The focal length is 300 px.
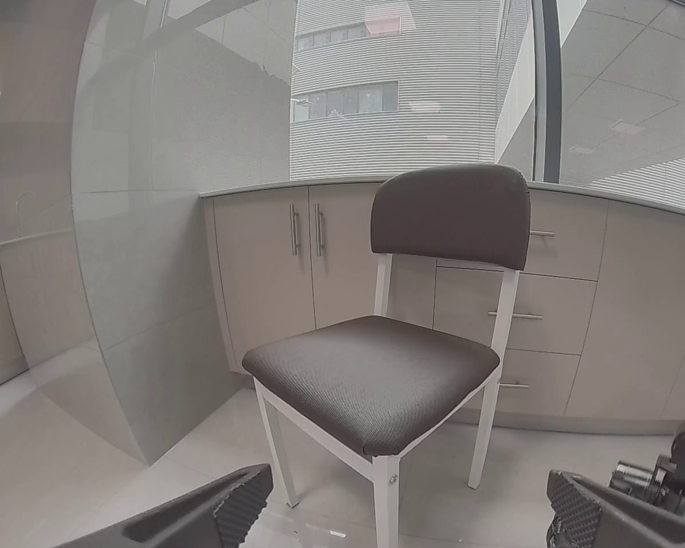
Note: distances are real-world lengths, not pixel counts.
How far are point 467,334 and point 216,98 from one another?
3.907 ft

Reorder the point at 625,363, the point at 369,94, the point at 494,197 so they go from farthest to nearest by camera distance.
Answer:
the point at 369,94, the point at 625,363, the point at 494,197

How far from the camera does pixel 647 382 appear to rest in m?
0.558

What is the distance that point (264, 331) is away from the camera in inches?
41.18

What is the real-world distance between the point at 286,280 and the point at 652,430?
1.421 m

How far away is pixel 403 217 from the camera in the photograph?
26.77 inches

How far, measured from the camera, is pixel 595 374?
0.633 meters

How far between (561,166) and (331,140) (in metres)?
1.048

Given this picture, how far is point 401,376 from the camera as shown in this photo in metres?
0.429

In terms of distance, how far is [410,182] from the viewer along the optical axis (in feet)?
2.166

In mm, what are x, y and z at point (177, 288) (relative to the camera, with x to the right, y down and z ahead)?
(-545, 34, 940)

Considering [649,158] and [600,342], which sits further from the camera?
[649,158]

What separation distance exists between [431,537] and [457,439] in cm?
37.6

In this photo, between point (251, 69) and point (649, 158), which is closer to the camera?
point (649, 158)

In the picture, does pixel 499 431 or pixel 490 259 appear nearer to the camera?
pixel 490 259

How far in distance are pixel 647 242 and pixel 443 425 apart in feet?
2.838

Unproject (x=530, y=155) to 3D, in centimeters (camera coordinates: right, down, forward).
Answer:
(75.6, -53.1, 106.0)

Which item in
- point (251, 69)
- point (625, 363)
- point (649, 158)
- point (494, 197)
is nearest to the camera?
point (494, 197)

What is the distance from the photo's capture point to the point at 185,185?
95.4 cm

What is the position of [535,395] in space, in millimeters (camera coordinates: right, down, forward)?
(579, 357, 718)

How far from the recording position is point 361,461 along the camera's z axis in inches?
13.21

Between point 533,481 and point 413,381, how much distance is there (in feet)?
1.985

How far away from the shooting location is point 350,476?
71.5 cm
